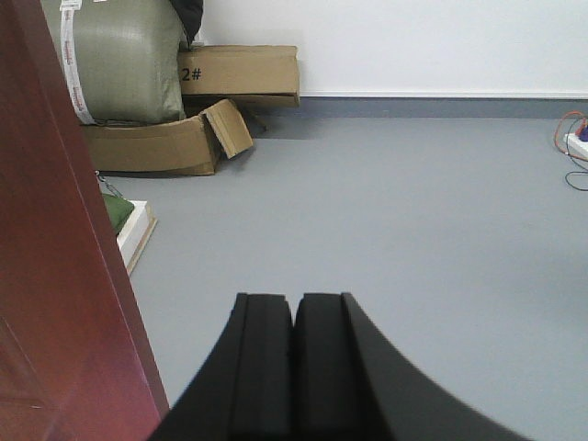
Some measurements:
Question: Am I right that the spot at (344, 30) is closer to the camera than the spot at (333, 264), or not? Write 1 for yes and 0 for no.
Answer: 0

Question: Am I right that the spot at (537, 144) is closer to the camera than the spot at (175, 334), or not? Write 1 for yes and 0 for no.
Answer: 0

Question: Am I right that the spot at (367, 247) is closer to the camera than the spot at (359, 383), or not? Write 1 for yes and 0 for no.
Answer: 0

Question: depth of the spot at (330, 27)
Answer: About 6.8 feet

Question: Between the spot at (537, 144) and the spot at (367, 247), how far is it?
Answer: About 3.6 feet

